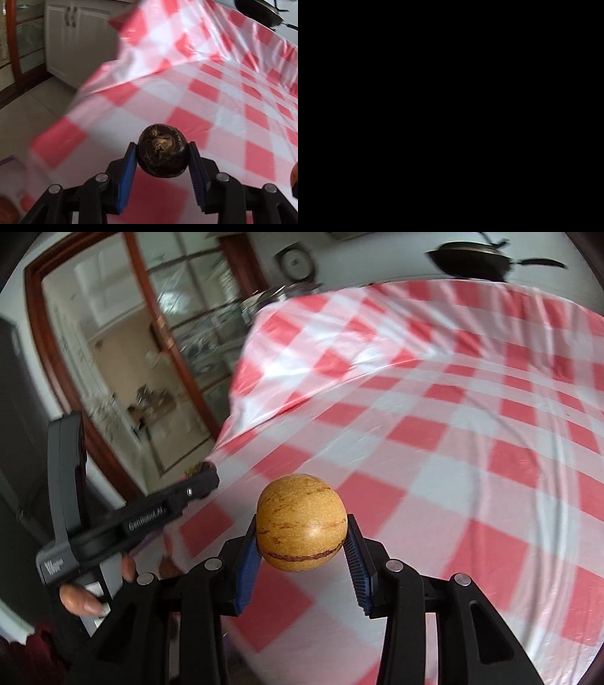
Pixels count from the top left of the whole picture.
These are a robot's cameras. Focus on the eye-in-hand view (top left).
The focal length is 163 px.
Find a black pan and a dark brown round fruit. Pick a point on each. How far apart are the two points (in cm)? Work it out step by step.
Black pan: pixel (259, 9), depth: about 56.3 cm
Dark brown round fruit: pixel (162, 150), depth: about 10.5 cm
Difference across the image: about 66.0 cm
Depth difference = 56.3 - 10.5 = 45.8 cm
Total distance = sqrt(difference across the image^2 + depth difference^2) = sqrt(66.0^2 + 45.8^2) = 80.3 cm
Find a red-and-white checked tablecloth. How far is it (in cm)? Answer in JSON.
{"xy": [230, 96], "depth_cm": 29.9}
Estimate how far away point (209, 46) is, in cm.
41.8
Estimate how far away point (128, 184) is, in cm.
8.4
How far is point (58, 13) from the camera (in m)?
0.78
